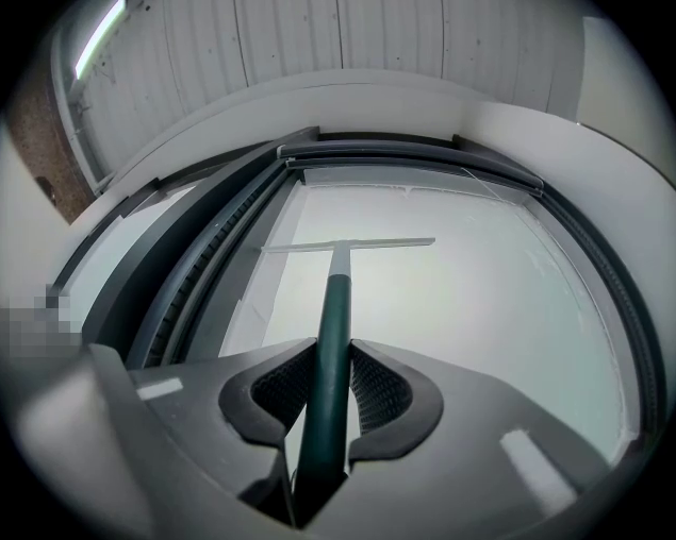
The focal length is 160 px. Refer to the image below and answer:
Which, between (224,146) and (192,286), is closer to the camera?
(192,286)

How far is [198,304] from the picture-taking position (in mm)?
125

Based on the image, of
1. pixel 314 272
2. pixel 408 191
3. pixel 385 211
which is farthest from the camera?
pixel 408 191

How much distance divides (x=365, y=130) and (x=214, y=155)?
1096mm

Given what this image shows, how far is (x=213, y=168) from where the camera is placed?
0.88m

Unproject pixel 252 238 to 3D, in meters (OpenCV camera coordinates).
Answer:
(-0.120, -0.044, 0.210)

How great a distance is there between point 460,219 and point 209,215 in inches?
17.42

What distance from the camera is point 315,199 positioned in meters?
0.35

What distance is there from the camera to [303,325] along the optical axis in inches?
6.72

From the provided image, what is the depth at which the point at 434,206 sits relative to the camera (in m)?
0.32

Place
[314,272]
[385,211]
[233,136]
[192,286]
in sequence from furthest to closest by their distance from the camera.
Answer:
1. [233,136]
2. [385,211]
3. [314,272]
4. [192,286]

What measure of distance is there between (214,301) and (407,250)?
0.26 meters

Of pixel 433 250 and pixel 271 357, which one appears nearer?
pixel 271 357

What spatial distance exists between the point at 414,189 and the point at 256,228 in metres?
0.38

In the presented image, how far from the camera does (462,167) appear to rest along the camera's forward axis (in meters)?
0.28

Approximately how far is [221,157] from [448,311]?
1.47 m

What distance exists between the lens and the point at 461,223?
277 mm

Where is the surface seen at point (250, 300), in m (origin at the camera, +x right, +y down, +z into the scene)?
(-0.111, 0.039, 0.190)

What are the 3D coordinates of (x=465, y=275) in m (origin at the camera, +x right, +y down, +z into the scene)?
(0.186, 0.010, 0.200)

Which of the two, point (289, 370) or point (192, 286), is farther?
point (192, 286)

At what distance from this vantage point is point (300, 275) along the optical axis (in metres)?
0.21

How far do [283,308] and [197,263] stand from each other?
0.10 metres

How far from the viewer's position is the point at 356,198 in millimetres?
342
